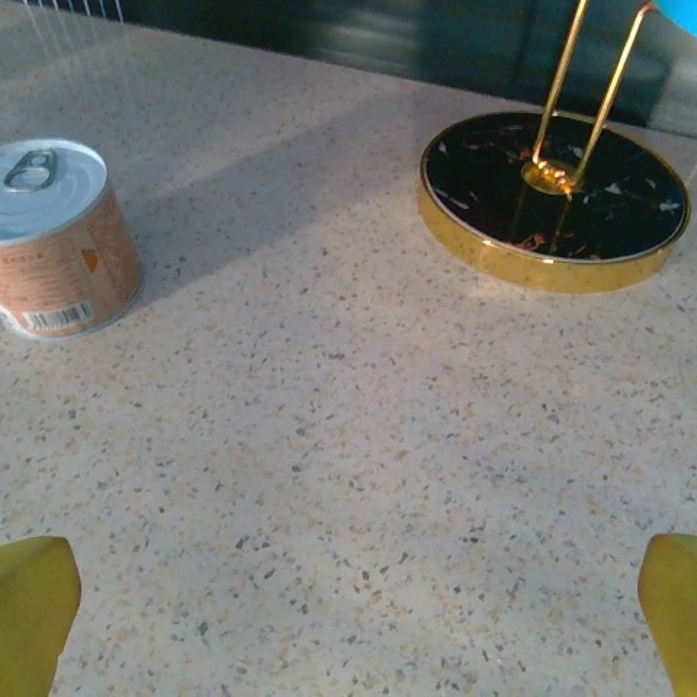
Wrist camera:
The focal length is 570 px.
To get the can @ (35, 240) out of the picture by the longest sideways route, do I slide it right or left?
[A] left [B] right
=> B
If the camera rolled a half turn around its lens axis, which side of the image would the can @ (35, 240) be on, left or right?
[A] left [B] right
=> B
